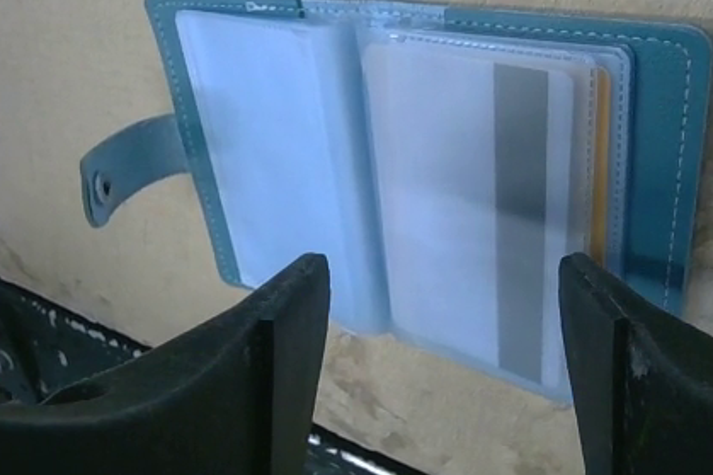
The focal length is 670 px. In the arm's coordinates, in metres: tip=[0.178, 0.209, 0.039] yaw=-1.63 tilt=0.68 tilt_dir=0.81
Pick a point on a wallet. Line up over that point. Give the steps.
Wallet: at (446, 148)
Where the gripper would land: (489, 226)
Error right in the picture ≈ -0.012 m
Error up in the picture ≈ 0.018 m
Picture right, in the arm's axes = (cos(yaw), sin(yaw)) = (cos(-1.63), sin(-1.63)) = (-0.059, -0.998)
Picture up, in the arm's axes = (-sin(yaw), cos(yaw)) = (0.998, -0.059)
Move = error right × picture right + error up × picture up = -0.012 × (-0.059, -0.998) + 0.018 × (0.998, -0.059) = (0.019, 0.011) m
Target = tip + move = (0.178, 0.209) + (0.019, 0.011) = (0.197, 0.220) m
Distance to move = √(0.019² + 0.011²) = 0.022 m
Already lined up (within 0.02 m)? 0.022 ≥ 0.02, so no
